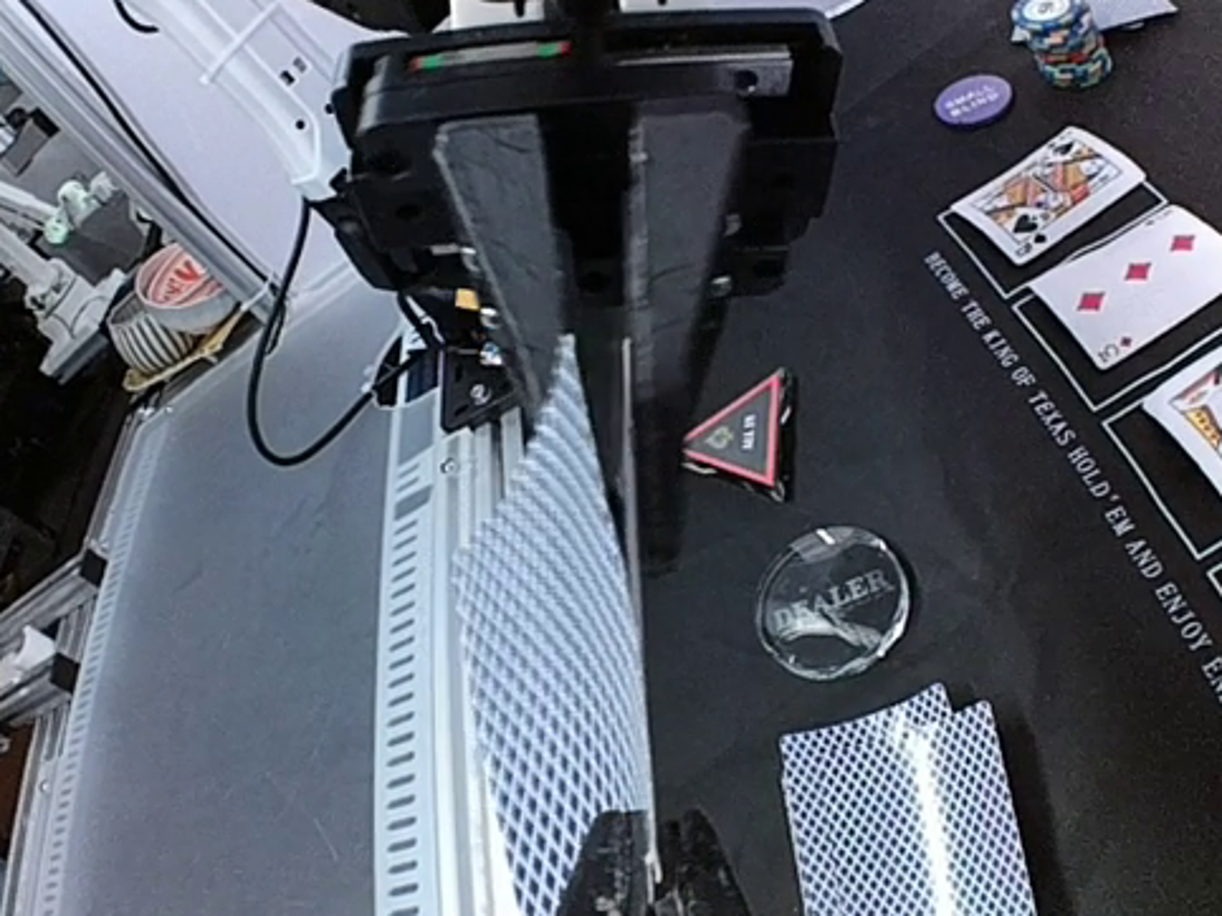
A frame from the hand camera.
Would the dealer disc at (836, 595) go between two walls 9cm apart? Yes or no?
Yes.

